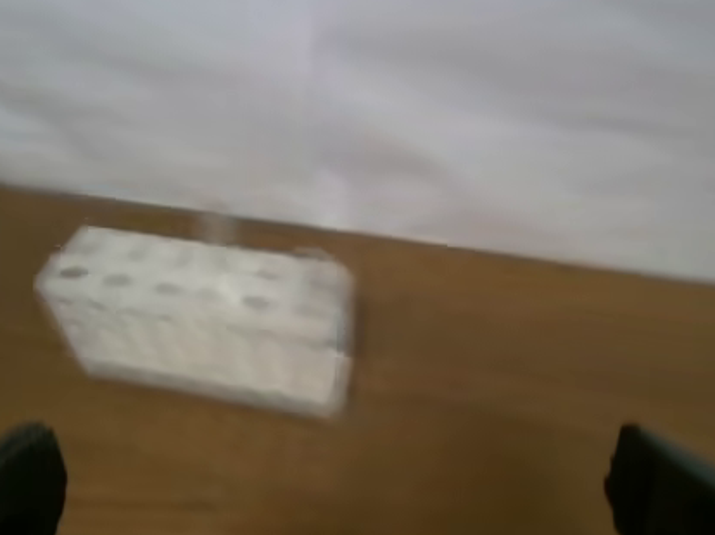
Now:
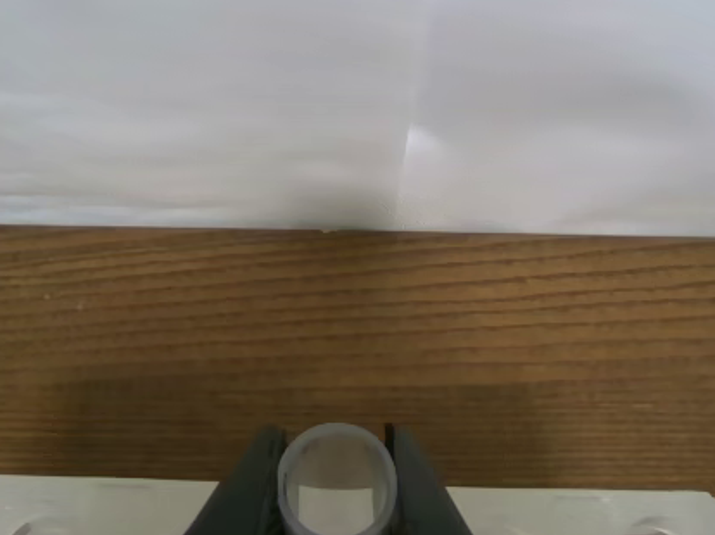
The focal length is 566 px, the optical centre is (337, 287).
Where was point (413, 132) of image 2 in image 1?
[324, 174]
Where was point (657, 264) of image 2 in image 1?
[456, 262]
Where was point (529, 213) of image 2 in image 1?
[389, 227]
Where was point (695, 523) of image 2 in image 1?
[338, 281]
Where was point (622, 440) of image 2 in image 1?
[398, 329]
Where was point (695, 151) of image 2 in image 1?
[463, 199]
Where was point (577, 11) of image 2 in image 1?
[385, 125]
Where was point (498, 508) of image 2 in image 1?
[277, 270]
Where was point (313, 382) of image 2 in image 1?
hidden
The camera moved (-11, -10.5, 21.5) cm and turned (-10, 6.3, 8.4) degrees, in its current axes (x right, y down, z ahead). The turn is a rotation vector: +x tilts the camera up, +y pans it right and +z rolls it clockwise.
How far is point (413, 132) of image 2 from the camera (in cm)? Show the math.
Same point in image 1: (324, 174)
Lens distortion: small
Without the rotation = (324, 174) rotated by (10, -6.3, -8.4) degrees = (234, 73)
Shift in x = 234 - 413 = -179 px
Pixels from centre = 234 - 337 = -103 px
Depth = (focal length × move right - pixels from centre × move ahead) / shift = (566 × (-11) - (-103) × 21.5) / (-179) = (-6226 - (-2214.5)) / (-179) = -4011.5 / (-179) = 22.4 cm
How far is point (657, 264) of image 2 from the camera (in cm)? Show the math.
Same point in image 1: (456, 262)
Lens distortion: small
Without the rotation = (456, 262) rotated by (10, -6.3, -8.4) degrees = (382, 150)
Shift in x = 382 - 657 = -275 px
Pixels from centre = 382 - 337 = 45 px
Depth = (focal length × move right - pixels from centre × move ahead) / shift = (566 × (-11) - 45 × 21.5) / (-275) = (-6226 - 967.5) / (-275) = -7193.5 / (-275) = 26.2 cm
